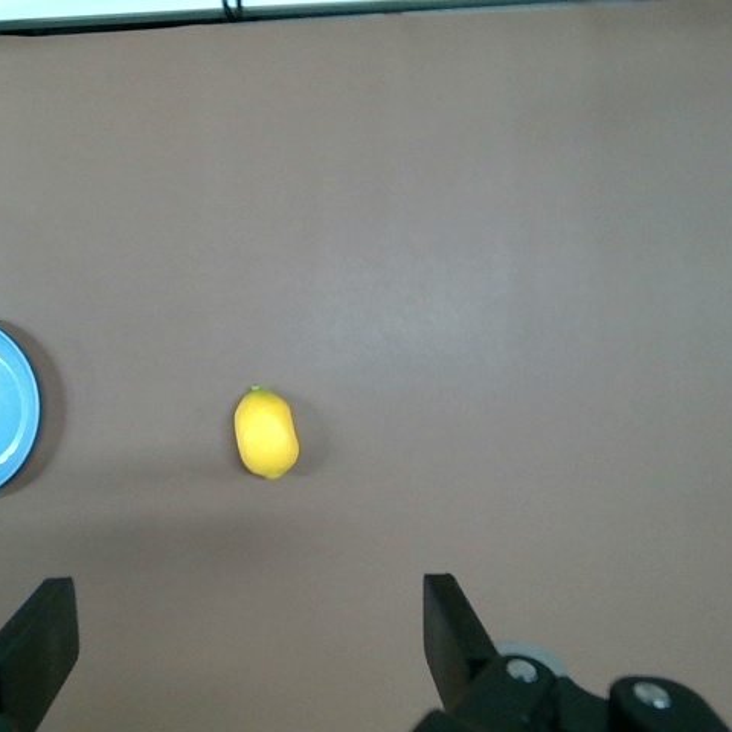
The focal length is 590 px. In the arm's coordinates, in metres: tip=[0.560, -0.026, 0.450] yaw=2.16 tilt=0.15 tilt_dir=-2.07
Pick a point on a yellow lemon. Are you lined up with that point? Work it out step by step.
Yellow lemon: at (267, 443)
Spot straight below the gripper: (307, 433)
Gap right in the picture ≈ -0.035 m
Gap up in the picture ≈ -0.003 m
Picture right, in the arm's axes = (cos(yaw), sin(yaw)) = (cos(2.16), sin(2.16)) = (-0.556, 0.831)
Picture up, in the arm's axes = (-sin(yaw), cos(yaw)) = (-0.831, -0.556)
Move = gap right × picture right + gap up × picture up = -0.035 × (-0.556, 0.831) + (-0.003) × (-0.831, -0.556) = (0.022, -0.027) m
Goal = tip + move = (0.560, -0.026) + (0.022, -0.027) = (0.582, -0.053) m
Length of the move = √(0.022² + (-0.027)²) = 0.035 m
Lined up (within 0.02 m)? 0.035 ≥ 0.02, so no
